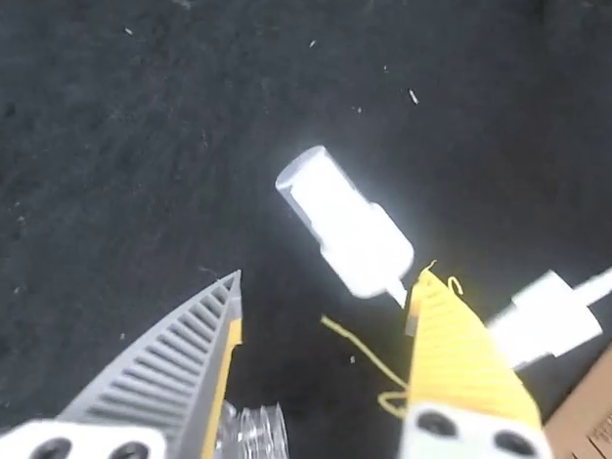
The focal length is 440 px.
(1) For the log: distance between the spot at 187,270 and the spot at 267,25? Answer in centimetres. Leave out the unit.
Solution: 7.1
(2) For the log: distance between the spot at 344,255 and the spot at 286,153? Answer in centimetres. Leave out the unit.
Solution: 3.5
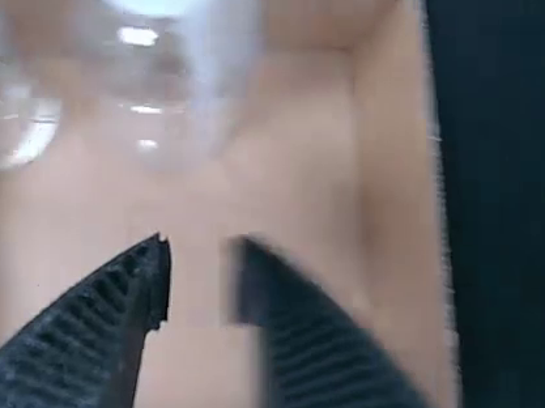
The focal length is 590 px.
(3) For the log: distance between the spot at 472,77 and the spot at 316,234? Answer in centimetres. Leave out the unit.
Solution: 8.0
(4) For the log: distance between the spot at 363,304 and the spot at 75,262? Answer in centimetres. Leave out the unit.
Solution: 9.9
